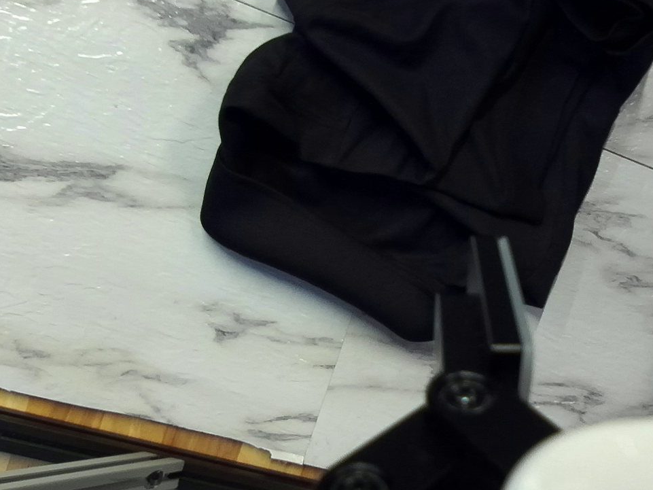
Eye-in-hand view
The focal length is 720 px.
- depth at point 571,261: 0.51 meters
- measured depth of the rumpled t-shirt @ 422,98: 0.44 meters
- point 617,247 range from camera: 0.51 meters
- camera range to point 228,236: 0.45 meters
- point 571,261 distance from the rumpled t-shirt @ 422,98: 0.17 meters
